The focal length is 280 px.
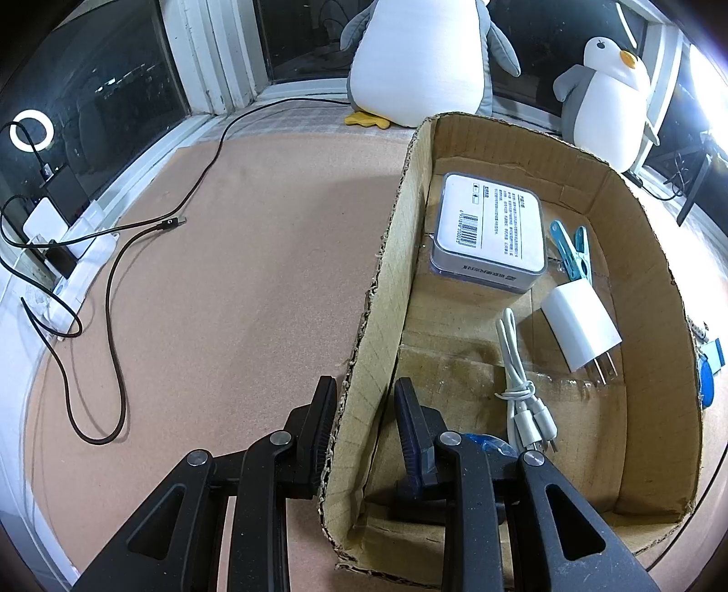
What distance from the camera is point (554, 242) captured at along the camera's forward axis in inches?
6.72

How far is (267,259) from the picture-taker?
184mm

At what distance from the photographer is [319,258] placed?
0.181 meters

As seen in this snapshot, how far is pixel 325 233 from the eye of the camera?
0.192m

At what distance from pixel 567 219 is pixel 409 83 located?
0.690 feet

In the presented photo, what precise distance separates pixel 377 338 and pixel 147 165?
0.436 metres

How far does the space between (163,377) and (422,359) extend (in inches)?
6.33

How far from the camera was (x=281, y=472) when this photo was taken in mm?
68

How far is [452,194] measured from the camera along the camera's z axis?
159 millimetres

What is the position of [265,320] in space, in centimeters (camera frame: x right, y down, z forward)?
(-6.0, 0.6, 16.1)

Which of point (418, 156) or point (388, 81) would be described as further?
point (388, 81)

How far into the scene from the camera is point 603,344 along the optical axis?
4.37 inches

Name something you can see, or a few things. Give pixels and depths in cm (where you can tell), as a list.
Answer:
- white plug adapter (580,330): 11.8 cm
- white-labelled case (492,228): 14.7 cm
- cardboard box (378,292): 9.5 cm
- bundled white cable (523,392)
- black cable (109,318)
- teal clothes peg (574,253): 15.0 cm

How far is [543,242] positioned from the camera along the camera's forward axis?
5.56 inches

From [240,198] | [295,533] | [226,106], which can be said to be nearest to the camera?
[295,533]

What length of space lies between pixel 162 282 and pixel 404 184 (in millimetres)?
195

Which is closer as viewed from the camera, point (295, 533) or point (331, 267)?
point (295, 533)

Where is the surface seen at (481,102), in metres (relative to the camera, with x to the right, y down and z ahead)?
(0.136, -0.245, 0.242)
